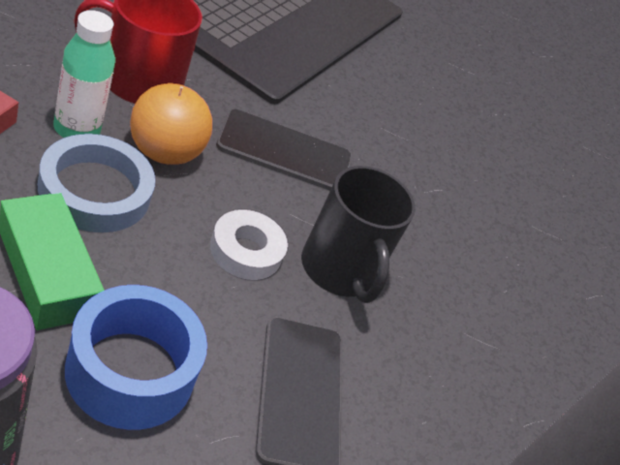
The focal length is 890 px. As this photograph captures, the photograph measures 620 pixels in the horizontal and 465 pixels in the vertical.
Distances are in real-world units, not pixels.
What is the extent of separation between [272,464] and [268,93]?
17.83 inches

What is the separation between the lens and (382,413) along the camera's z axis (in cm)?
75.8

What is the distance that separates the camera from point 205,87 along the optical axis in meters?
0.981

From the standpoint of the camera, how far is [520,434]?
79.0cm

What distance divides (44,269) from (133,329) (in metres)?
0.087

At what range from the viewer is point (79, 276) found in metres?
0.710

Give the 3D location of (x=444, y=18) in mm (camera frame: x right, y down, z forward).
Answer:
(190, -302, 1256)

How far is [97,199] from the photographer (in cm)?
82.0

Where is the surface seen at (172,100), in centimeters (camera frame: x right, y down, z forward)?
(-12.9, -12.5, 83.5)

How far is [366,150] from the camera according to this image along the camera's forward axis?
0.996 metres

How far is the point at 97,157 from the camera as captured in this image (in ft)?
2.773

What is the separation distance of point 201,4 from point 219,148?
244mm

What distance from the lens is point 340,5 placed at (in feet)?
3.832

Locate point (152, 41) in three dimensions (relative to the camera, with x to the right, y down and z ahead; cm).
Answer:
(-15.5, -18.8, 87.0)

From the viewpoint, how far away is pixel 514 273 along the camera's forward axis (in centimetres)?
93.4
